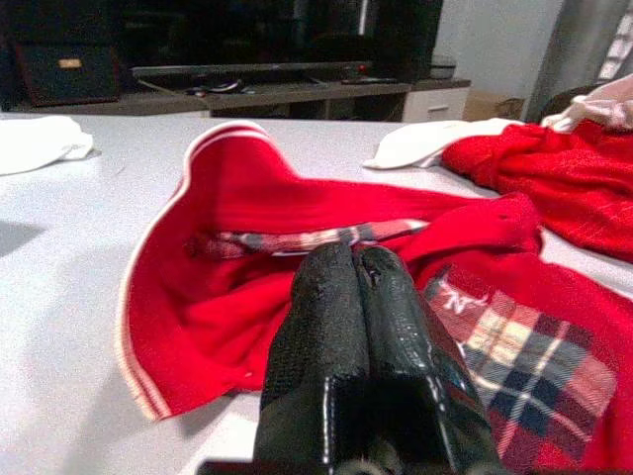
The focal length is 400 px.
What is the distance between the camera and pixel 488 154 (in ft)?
1.54

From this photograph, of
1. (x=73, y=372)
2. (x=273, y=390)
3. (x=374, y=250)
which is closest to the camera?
(x=273, y=390)

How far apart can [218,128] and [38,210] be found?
25.9 centimetres

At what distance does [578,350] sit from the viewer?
168 millimetres

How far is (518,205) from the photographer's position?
23.5 centimetres

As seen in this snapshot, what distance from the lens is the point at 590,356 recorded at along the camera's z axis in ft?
0.55

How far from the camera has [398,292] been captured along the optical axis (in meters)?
0.07

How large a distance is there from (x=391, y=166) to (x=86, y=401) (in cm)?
42.1

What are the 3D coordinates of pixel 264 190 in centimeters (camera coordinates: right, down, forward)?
(-3.0, -2.8, 23.0)

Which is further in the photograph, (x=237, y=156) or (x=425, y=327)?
(x=237, y=156)

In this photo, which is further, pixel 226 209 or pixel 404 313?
pixel 226 209

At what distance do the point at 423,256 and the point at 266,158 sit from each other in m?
0.10

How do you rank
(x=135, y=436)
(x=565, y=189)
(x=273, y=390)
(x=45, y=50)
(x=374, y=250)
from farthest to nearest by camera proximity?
(x=45, y=50) → (x=565, y=189) → (x=135, y=436) → (x=374, y=250) → (x=273, y=390)

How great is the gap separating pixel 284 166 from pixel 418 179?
305 mm

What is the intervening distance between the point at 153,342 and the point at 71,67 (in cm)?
120.6

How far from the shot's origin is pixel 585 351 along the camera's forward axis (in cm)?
16.8

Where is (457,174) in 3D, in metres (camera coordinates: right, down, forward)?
(0.182, -0.084, 0.519)

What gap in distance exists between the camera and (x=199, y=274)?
23.7 centimetres

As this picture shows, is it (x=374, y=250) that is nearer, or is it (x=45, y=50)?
(x=374, y=250)

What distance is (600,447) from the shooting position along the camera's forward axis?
149 mm

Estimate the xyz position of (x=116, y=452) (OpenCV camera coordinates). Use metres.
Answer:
(-0.086, 0.091, 0.170)

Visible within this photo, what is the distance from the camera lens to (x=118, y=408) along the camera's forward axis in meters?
0.19

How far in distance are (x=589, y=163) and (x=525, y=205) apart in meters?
0.23
